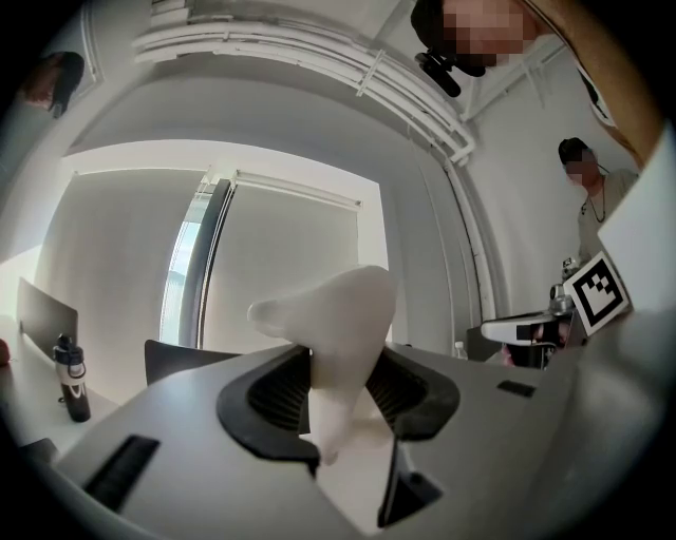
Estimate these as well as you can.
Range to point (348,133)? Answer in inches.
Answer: 33.6 inches
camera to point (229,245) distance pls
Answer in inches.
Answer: 23.9 inches
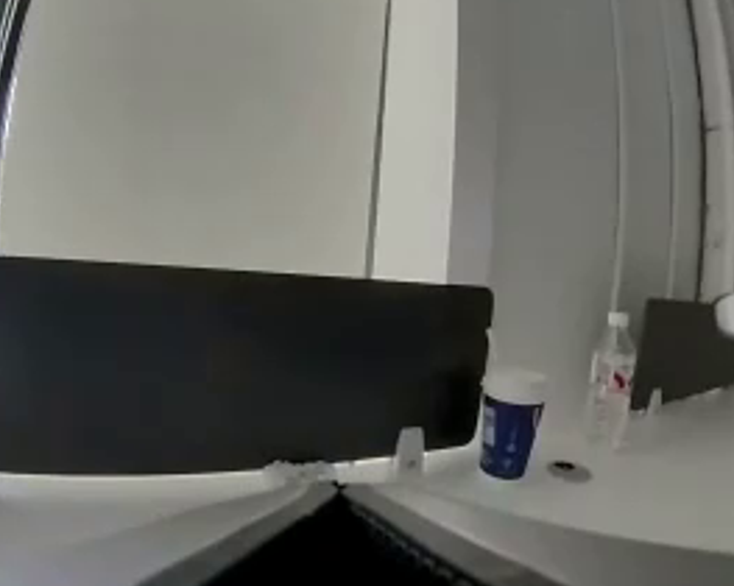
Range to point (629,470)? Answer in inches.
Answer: 22.4 inches
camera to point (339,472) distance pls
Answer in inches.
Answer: 19.8 inches
